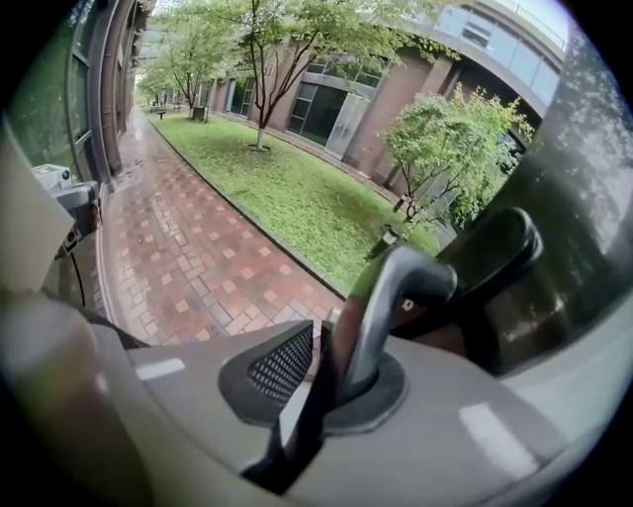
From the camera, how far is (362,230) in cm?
237.4

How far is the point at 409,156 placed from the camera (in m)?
1.778

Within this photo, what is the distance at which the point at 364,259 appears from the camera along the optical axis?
1903 millimetres

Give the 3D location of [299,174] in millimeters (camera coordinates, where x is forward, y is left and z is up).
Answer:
(3032, 375, 1589)

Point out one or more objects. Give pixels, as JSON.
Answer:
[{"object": "curved grey metal door handle", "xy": [380, 308]}]

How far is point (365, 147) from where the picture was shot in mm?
4923

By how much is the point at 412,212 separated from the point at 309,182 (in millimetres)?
2072

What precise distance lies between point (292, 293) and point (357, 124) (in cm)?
637.3

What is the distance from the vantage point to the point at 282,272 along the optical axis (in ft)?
4.633

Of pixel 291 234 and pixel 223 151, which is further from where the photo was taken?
pixel 223 151

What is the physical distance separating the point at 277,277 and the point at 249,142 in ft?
14.323

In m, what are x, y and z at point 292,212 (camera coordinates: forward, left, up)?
(2.047, 0.340, 0.505)

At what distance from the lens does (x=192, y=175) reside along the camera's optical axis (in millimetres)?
1894

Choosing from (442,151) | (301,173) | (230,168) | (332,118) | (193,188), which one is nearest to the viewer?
(442,151)

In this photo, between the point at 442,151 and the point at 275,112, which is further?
the point at 275,112

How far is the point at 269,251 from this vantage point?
1.528 m

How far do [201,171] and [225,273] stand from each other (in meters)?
2.073

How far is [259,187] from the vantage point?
2.211 m
